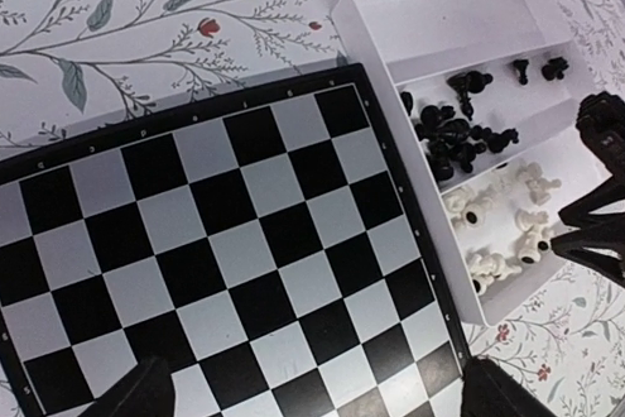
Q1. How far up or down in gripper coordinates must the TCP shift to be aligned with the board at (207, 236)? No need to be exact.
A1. The gripper's vertical error to the board at (207, 236), expressed in its own frame, is 2 inches down.

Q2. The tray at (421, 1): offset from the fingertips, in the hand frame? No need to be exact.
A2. It needs 4 inches to the right, 3 inches up and 13 inches forward.

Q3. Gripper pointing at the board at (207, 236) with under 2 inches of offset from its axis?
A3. No

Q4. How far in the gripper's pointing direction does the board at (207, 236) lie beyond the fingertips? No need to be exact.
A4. Something like 5 inches.

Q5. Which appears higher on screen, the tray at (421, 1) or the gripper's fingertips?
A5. The tray at (421, 1) is higher in the image.

